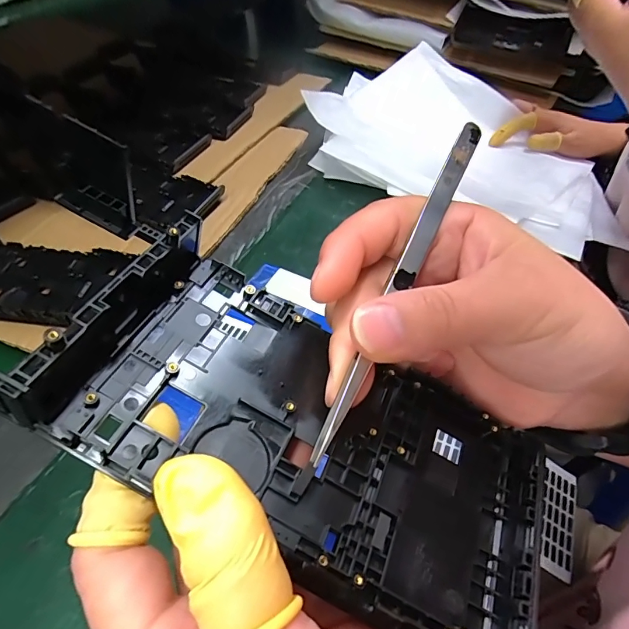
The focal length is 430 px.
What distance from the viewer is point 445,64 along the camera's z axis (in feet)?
1.759

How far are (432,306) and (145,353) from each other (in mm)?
85

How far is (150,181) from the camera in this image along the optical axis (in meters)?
0.428

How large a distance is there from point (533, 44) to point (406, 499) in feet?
2.235

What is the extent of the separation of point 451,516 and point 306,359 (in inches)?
2.61

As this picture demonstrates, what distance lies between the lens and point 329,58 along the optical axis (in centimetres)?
70.1

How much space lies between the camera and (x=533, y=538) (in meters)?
0.124

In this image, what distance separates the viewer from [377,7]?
0.674 metres

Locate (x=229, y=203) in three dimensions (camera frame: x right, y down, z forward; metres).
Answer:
(-0.084, -0.110, 0.425)

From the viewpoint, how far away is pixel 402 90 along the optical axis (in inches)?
21.69

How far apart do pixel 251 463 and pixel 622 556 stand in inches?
7.34

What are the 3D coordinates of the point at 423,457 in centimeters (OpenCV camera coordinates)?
(3.5, 4.6, 13.9)

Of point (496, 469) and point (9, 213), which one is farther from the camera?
point (9, 213)

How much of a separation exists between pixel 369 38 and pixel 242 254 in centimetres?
52.8

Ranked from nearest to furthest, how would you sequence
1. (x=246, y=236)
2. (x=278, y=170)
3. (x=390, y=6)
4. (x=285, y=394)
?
(x=285, y=394) → (x=246, y=236) → (x=278, y=170) → (x=390, y=6)

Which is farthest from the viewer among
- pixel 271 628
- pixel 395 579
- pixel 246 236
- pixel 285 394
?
pixel 246 236

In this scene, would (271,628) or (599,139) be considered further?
(599,139)

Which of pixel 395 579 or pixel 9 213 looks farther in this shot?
pixel 9 213

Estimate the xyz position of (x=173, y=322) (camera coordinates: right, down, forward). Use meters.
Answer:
(-0.045, 0.003, 0.138)

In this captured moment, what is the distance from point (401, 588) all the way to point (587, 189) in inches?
19.06

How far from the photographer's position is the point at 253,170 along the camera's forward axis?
449mm

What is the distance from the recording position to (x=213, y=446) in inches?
4.76

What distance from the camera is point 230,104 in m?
0.553
